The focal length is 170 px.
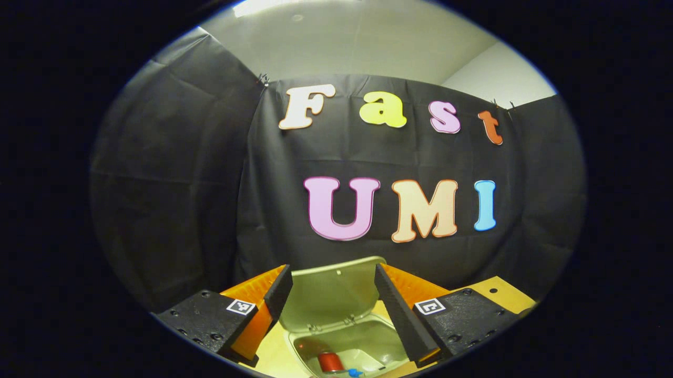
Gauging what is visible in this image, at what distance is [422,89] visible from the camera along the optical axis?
0.629 m

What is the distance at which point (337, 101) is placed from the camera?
0.671m

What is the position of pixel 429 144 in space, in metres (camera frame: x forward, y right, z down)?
(0.623, 0.409, -0.232)

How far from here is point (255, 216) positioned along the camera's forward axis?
67.0 cm

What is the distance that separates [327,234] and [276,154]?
448 mm

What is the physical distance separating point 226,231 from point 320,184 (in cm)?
47.0

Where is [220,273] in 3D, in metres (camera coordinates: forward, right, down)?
(0.485, -0.489, 0.396)

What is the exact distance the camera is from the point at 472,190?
1.908ft

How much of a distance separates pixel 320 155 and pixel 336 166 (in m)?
0.085

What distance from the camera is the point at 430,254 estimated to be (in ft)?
1.965

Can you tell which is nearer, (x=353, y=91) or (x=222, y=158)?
(x=222, y=158)

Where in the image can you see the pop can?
(330, 361)

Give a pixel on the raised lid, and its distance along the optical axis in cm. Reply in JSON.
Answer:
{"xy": [328, 294], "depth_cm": 18.6}

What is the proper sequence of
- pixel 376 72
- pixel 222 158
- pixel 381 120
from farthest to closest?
pixel 376 72 → pixel 381 120 → pixel 222 158

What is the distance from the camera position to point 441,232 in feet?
1.967

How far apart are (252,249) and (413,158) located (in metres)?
0.845

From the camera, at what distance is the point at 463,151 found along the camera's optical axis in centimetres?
60.1

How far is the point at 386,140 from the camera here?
0.641 meters

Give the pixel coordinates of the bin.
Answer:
(346,341)

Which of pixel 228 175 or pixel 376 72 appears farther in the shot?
pixel 376 72
